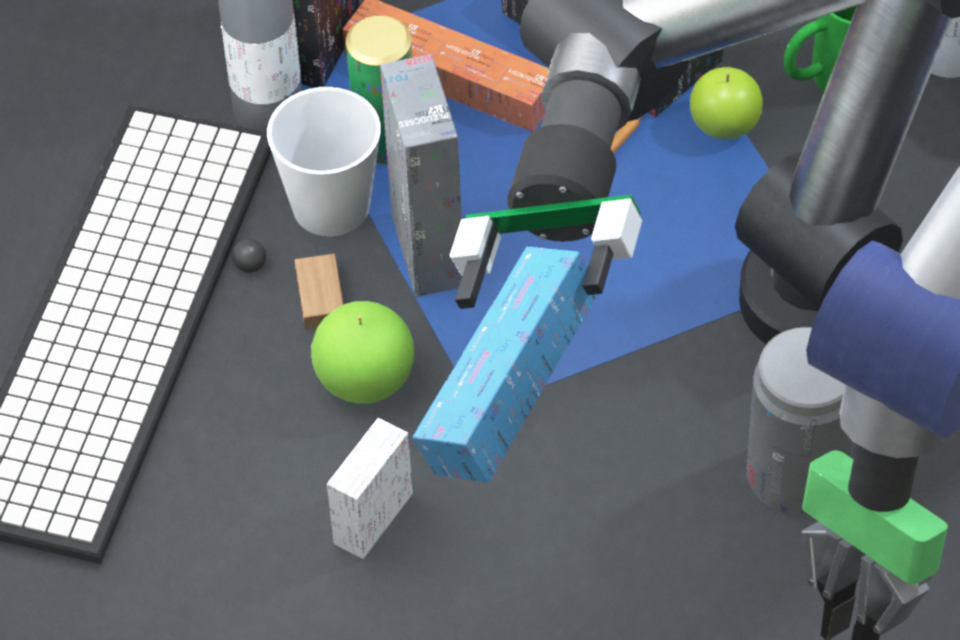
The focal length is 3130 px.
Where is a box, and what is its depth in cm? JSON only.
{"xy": [505, 365], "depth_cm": 213.4}
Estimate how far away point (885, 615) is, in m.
2.12
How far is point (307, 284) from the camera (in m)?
2.53
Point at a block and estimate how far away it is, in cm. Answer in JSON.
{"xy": [318, 288], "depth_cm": 253.0}
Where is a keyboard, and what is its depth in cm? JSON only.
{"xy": [119, 326], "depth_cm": 251.4}
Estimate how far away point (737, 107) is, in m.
2.59
